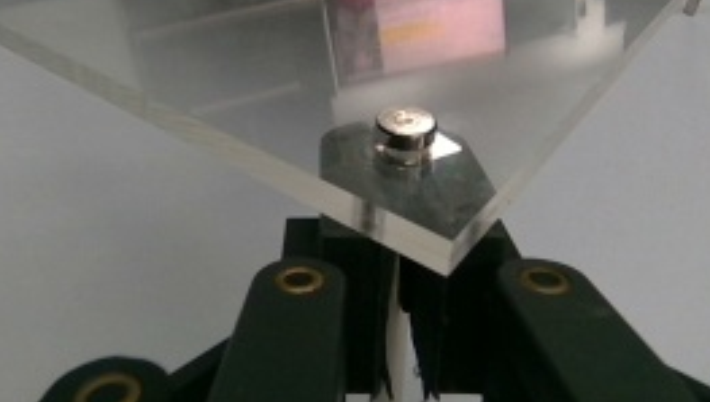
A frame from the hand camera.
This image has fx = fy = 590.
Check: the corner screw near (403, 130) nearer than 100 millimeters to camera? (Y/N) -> Y.
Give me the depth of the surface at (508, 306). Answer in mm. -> Roughly 72 millimeters.
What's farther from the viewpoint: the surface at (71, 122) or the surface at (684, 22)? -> The surface at (684, 22).
